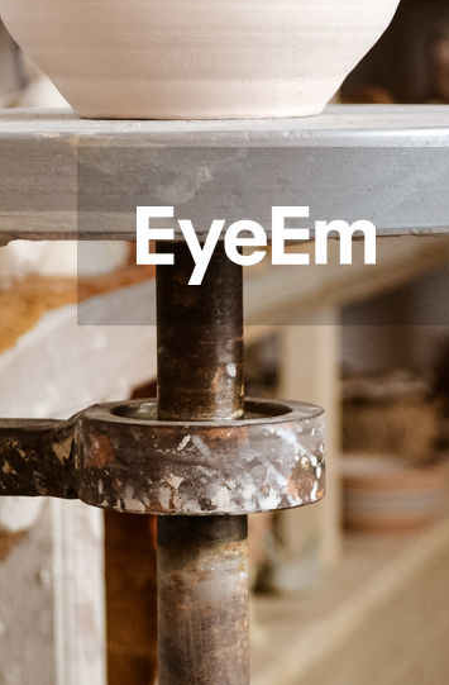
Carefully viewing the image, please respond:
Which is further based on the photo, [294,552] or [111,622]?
[294,552]

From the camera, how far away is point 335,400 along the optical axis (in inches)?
101

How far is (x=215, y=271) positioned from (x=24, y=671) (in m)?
0.57

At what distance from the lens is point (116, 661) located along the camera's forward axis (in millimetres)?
1444

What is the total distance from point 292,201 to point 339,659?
171 centimetres

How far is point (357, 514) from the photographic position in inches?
105

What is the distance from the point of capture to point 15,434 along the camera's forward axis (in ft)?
2.76

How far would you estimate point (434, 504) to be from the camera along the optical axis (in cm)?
270

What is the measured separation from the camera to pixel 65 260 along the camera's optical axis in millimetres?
1407

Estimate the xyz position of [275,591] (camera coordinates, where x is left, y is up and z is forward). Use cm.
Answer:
(-6, -30, 231)

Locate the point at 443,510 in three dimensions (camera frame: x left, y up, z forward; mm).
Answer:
(-316, -243, 2729)

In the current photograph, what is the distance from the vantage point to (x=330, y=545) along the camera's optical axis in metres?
2.47

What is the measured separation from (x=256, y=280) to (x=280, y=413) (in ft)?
3.69

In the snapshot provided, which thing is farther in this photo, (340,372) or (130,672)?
(340,372)

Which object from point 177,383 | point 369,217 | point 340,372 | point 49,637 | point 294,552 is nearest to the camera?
point 369,217

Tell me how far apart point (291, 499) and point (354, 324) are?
8.74 ft

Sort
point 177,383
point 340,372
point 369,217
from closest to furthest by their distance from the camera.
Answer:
point 369,217 < point 177,383 < point 340,372

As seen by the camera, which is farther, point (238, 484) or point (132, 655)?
point (132, 655)

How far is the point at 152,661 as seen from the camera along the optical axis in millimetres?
1442

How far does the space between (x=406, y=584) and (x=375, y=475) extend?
0.17 meters

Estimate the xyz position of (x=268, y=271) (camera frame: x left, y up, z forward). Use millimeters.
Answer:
(-47, 75, 1975)

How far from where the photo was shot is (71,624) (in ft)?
4.23

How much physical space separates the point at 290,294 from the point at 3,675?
85 cm
